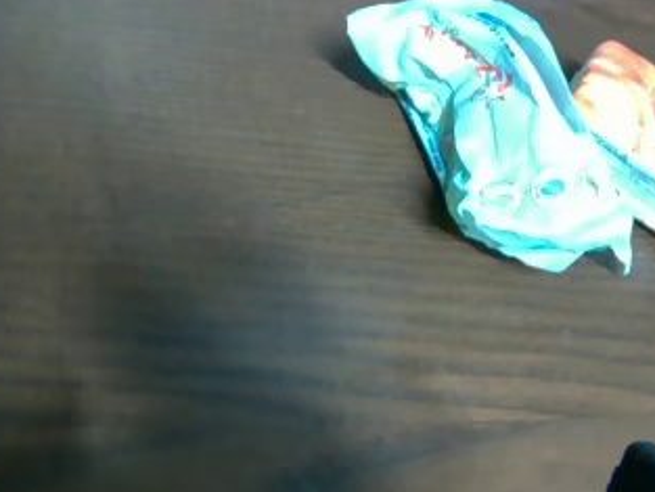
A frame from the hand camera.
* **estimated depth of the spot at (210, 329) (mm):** 196
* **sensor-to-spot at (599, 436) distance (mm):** 212
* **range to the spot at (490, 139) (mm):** 213
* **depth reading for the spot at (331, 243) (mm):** 221
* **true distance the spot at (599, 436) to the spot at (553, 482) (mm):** 23
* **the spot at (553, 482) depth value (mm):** 201
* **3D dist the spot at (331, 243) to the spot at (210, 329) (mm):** 50
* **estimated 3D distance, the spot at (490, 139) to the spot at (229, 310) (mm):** 96
